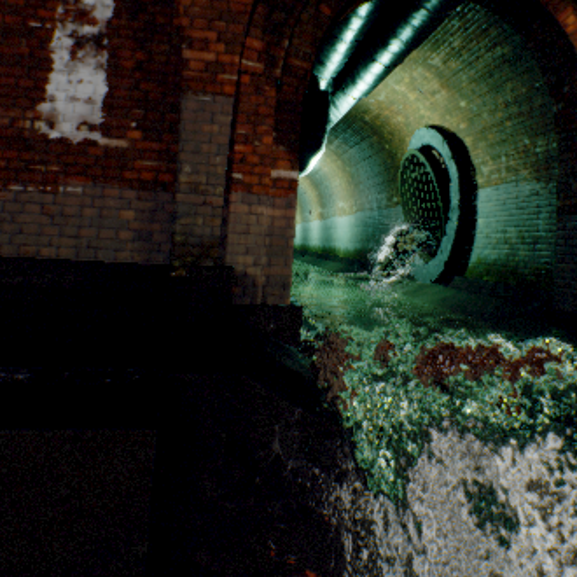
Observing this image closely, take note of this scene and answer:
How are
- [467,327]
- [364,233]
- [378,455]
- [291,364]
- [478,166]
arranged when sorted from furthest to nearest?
1. [364,233]
2. [478,166]
3. [467,327]
4. [291,364]
5. [378,455]

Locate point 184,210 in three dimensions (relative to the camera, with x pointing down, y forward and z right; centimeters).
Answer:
(-72, 503, -91)

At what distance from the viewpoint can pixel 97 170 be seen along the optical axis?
510 centimetres

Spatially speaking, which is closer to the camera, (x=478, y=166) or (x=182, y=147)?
(x=182, y=147)

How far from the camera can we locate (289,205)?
536cm

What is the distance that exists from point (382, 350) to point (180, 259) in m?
2.70

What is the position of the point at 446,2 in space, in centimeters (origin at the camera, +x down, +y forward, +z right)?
(-310, 551, 171)

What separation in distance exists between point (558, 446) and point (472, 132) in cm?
712

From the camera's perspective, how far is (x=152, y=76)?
5.06 metres

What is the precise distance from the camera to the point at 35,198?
507 cm

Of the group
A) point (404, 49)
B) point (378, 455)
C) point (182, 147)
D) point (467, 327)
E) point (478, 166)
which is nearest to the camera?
point (378, 455)

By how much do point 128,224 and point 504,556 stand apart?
386 cm

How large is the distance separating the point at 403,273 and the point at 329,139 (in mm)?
6431

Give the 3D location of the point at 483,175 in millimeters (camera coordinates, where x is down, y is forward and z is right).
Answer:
(-2062, 9678, 3545)

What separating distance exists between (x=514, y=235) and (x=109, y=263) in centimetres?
631

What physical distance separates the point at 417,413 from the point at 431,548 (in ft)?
2.52

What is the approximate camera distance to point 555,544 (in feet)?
11.9

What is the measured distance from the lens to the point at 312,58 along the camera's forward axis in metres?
5.22

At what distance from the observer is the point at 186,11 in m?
4.76

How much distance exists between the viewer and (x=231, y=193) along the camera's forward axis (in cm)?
514

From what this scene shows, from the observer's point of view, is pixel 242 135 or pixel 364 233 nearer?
pixel 242 135

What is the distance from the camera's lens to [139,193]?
5.15 meters

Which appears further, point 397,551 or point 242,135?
point 242,135
